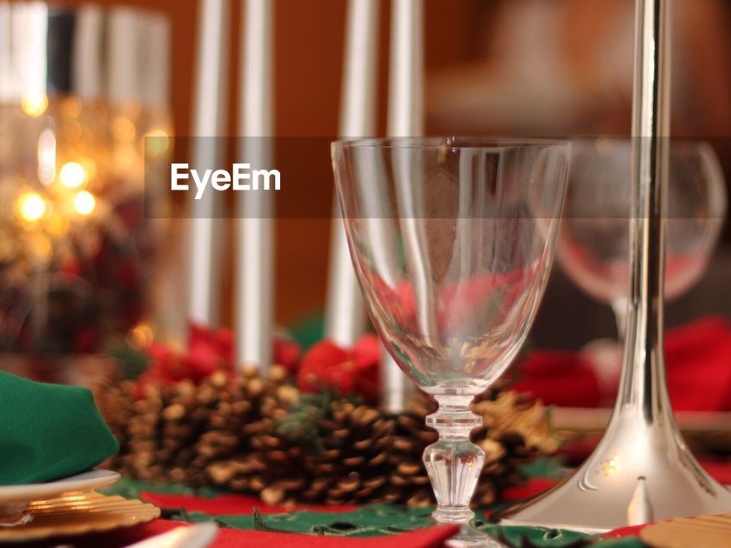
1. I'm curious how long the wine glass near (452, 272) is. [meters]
0.166 m
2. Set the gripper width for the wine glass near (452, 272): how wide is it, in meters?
0.079 m
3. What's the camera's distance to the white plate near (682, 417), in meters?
1.179 m
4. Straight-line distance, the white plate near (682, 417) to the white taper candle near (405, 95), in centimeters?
29.9 cm
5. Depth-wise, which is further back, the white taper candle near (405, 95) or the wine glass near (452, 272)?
The white taper candle
